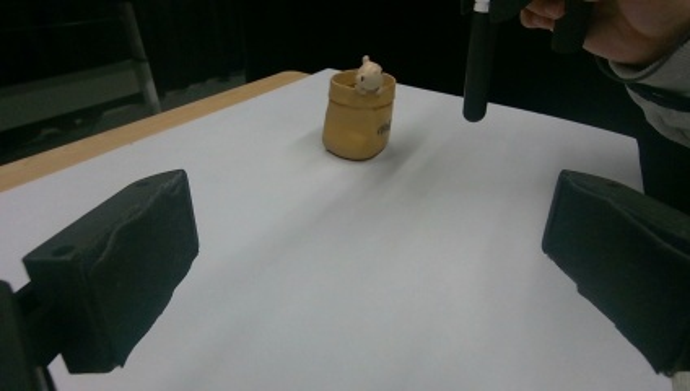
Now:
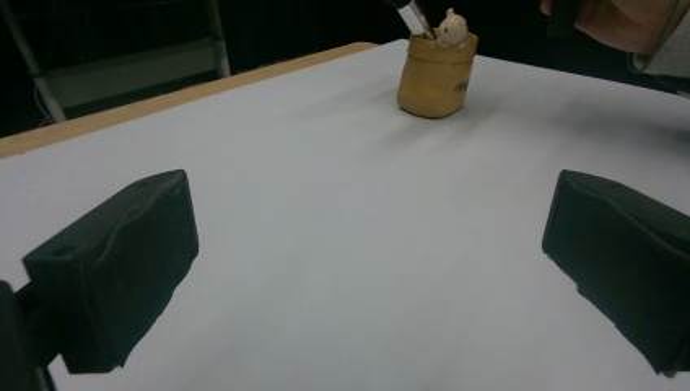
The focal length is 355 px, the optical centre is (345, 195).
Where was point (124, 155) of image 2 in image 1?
[15, 232]
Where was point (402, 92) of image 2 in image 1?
[327, 135]
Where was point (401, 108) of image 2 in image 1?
[327, 150]
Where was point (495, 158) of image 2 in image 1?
[419, 202]
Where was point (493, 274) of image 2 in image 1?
[418, 337]
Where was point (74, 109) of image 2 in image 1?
out of view
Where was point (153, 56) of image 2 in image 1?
[66, 81]
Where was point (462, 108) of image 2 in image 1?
[387, 148]
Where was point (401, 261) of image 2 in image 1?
[327, 334]
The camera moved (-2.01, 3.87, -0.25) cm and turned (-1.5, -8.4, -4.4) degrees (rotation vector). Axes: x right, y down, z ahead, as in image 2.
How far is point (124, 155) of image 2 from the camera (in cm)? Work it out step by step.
In image 1: (15, 232)
Lens distortion: small
With the camera's turn undone = (15, 232) rotated by (1.5, 8.4, 4.4) degrees = (100, 198)
Parallax in y = 198 - 155 = 43 px
Pixels from centre = 198 - 195 = 3 px
Depth = (focal length × move down - pixels from centre × move ahead) / parallax = (355 × 3.87 - 3 × (-0.25)) / 43 = (1373.85 - (-0.75)) / 43 = 1374.6 / 43 = 32.0 cm
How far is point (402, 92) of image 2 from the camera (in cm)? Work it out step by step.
In image 1: (327, 135)
Lens distortion: small
With the camera's turn undone = (327, 135) rotated by (1.5, 8.4, 4.4) degrees = (384, 126)
Parallax in y = 126 - 92 = 34 px
Pixels from centre = 126 - 195 = -69 px
Depth = (focal length × move down - pixels from centre × move ahead) / parallax = (355 × 3.87 - (-69) × (-0.25)) / 34 = (1373.85 - 17.25) / 34 = 1356.6 / 34 = 39.9 cm
